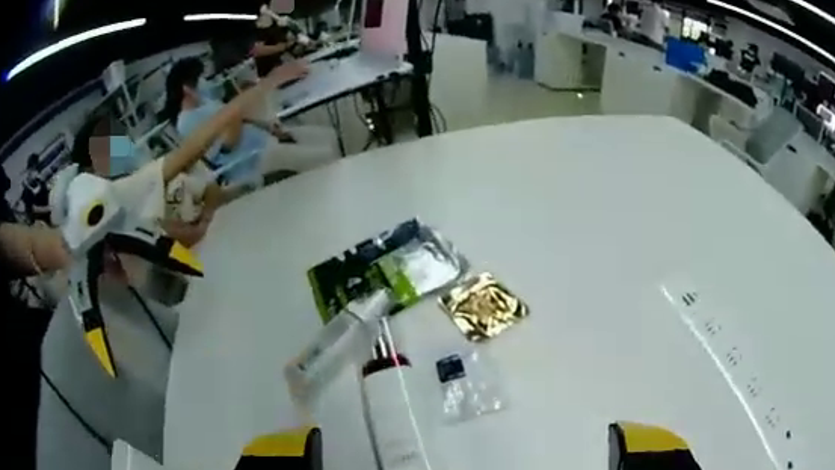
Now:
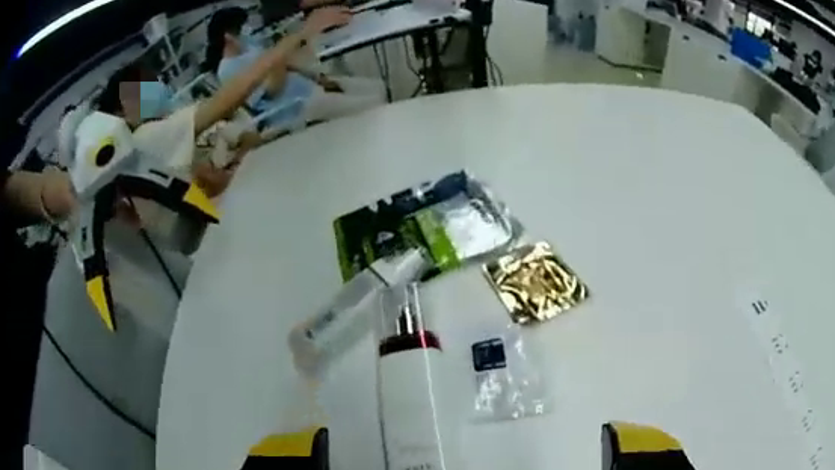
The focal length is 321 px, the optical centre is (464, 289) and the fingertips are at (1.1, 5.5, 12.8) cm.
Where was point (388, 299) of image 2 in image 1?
[364, 333]
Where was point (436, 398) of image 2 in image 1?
[412, 405]
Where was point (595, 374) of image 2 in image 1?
[542, 373]
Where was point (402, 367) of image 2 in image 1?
[383, 382]
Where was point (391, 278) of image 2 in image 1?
[364, 316]
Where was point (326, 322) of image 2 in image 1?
[315, 356]
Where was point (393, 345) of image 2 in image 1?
[373, 367]
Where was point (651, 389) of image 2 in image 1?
[594, 381]
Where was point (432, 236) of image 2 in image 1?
[394, 278]
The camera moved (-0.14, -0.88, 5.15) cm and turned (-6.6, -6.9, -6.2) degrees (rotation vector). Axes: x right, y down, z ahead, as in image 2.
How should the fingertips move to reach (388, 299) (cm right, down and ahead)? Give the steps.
Same point in image 1: (364, 333)
Lens distortion: too large to triangulate
Estimated depth ≈ 21.5 cm
Right of the camera = (x − centre x) × depth ÷ focal length = (388 − 464) × 21.5 ÷ 321 = -5.1 cm
Down from the camera = (y − centre y) × depth ÷ focal length = (299 − 289) × 21.5 ÷ 321 = 0.7 cm
From the fingertips = (right, down, depth) − fingertips = (-5.1, 0.7, 21.5) − (1.1, 5.5, 12.8) = (-6.2, -4.8, 8.7) cm
Between the fingers? no
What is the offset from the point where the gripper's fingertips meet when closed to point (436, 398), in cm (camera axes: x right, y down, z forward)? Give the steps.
Same point in image 1: (412, 405)
Lens distortion: small
Without the rotation = (412, 405) rotated by (6.6, 6.9, 6.2) degrees = (442, 360)
Parallax in y = 360 − 398 = -38 px
Pixels from centre = 360 − 289 = 71 px
Depth = (focal length × move down − pixels from centre × move ahead) ÷ parallax = (321 × (-0.88) − 71 × 5.15) ÷ (-38) = (-282.48 − 365.65) ÷ (-38) = -648.13 ÷ (-38) = 17.1 cm
Right of the camera ≈ -1.6 cm
Down from the camera ≈ 6.0 cm
From the fingertips = (right, down, depth) − fingertips = (-1.6, 6.0, 17.1) − (1.1, 5.5, 12.8) = (-2.7, 0.5, 4.3) cm
Between the fingers? no
